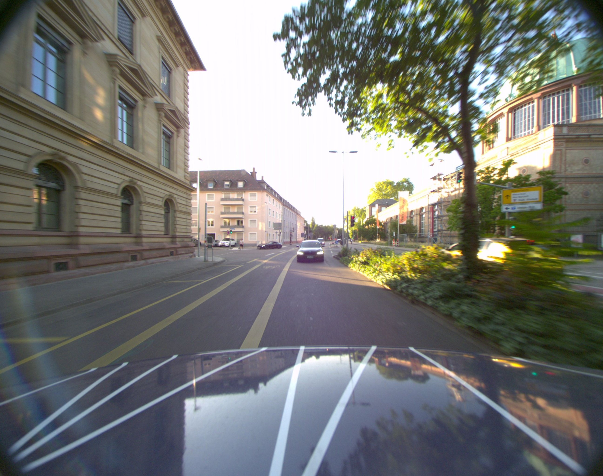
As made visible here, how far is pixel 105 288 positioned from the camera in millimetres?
7276

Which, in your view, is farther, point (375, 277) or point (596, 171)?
point (596, 171)

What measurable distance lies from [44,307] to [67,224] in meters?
4.57

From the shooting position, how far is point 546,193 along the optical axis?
1616cm

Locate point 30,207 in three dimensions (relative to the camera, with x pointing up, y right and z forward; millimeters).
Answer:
(1049, -8743, 6803)

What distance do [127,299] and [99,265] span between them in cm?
412

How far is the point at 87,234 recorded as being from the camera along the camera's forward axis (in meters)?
8.74

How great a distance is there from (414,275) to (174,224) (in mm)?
15430

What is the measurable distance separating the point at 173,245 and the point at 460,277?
16416 mm

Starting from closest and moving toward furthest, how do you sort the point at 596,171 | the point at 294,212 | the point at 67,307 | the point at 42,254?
the point at 67,307 → the point at 42,254 → the point at 596,171 → the point at 294,212

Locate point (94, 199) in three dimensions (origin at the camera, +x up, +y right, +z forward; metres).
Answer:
(1.72, -8.83, 8.98)

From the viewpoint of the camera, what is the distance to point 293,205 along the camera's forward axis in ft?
247

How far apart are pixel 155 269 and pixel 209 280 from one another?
4.44 m

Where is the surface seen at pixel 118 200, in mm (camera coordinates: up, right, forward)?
(1918, -8909, 10234)

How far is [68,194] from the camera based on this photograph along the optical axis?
827 cm

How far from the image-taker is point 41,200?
7899mm

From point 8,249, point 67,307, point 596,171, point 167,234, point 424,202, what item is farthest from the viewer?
point 424,202

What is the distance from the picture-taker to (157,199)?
13.1 m

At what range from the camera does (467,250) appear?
4.24 m

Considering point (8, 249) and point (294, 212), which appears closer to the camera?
point (8, 249)

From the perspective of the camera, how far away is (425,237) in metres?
39.9

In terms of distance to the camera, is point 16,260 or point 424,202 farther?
point 424,202

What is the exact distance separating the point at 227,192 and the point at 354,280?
130 feet
